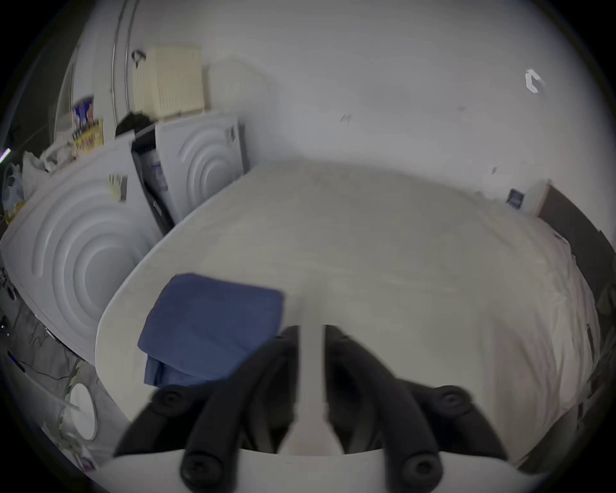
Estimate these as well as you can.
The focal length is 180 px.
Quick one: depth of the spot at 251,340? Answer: about 230 millimetres
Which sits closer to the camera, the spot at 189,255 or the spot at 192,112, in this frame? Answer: the spot at 189,255
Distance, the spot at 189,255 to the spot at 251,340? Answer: about 268 millimetres
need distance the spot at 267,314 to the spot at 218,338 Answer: about 86 millimetres
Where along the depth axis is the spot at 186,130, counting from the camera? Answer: about 533 millimetres
